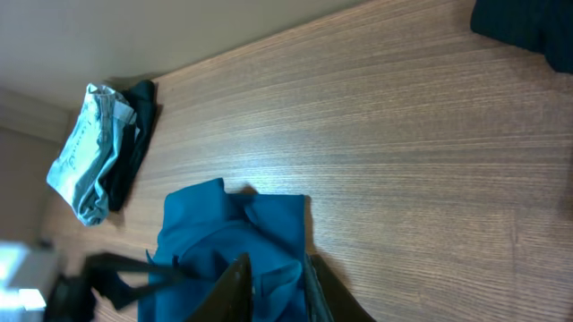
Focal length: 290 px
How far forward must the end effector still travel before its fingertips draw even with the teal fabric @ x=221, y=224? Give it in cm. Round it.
approx. 25 cm
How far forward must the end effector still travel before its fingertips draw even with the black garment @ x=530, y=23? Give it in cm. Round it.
approx. 21 cm
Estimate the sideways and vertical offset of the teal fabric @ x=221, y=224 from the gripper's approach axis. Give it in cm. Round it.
left by 8 cm, down by 17 cm
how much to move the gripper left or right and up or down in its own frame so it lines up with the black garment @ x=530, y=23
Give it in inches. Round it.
right by 9 in, up by 3 in
